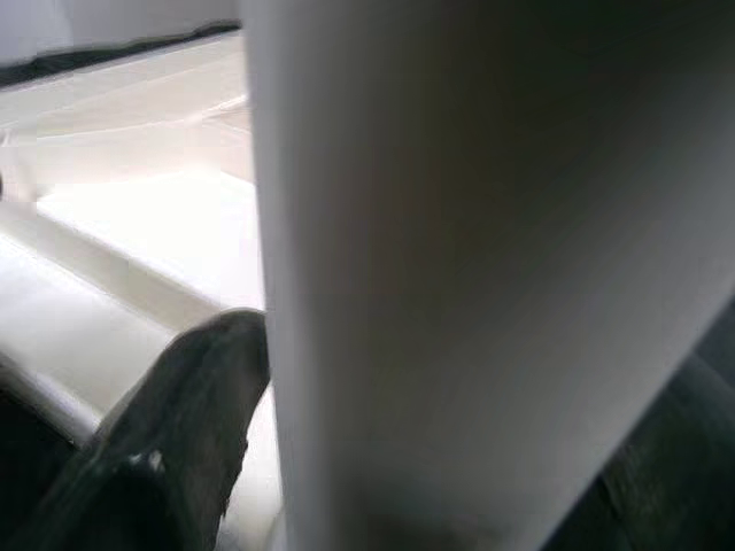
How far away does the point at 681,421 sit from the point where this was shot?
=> 0.062 meters
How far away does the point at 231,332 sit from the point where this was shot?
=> 0.075 meters
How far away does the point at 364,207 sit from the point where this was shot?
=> 0.047 meters
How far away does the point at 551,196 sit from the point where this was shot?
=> 0.048 meters
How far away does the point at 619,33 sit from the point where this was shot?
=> 0.042 meters
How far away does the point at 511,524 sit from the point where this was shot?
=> 0.066 meters
